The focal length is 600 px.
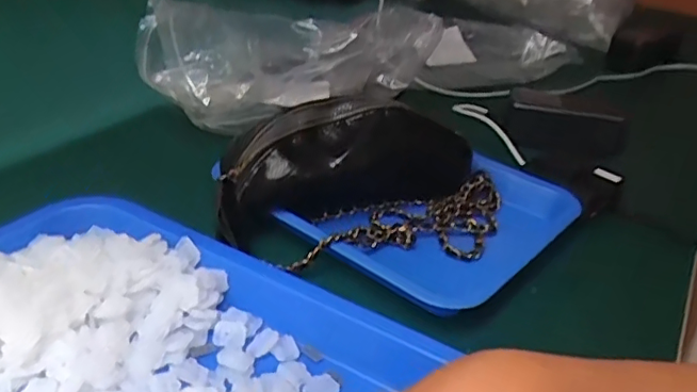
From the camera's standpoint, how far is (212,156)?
670 millimetres

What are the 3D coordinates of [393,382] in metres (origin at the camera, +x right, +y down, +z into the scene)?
(0.028, 0.116, 0.372)

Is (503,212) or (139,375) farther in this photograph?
(503,212)

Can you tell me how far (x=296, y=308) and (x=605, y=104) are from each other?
0.801 m

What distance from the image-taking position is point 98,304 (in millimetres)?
379

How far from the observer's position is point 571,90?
3.115 ft

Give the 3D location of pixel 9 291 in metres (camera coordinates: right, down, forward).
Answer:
(-0.204, 0.057, 0.360)

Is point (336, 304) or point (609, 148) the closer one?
point (336, 304)

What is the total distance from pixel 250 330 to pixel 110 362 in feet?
0.311

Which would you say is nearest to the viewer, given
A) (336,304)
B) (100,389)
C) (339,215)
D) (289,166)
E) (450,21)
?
(100,389)

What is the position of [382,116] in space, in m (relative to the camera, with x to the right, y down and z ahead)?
(0.029, -0.069, 0.522)

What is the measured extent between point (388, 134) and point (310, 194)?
3.55 inches

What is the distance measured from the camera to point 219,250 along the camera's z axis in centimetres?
43.6

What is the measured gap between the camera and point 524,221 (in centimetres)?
55.5

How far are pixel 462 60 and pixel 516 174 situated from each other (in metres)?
0.440

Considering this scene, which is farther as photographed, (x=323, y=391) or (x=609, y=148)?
(x=609, y=148)

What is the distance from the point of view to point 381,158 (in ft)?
1.786

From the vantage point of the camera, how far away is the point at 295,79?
0.758m

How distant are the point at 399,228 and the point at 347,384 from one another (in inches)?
6.56

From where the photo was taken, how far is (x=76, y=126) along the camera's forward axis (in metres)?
0.732

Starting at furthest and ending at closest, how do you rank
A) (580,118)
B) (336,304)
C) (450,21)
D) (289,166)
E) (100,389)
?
(450,21) → (580,118) → (289,166) → (336,304) → (100,389)

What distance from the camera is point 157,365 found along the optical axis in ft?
1.188

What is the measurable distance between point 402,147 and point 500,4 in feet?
2.742
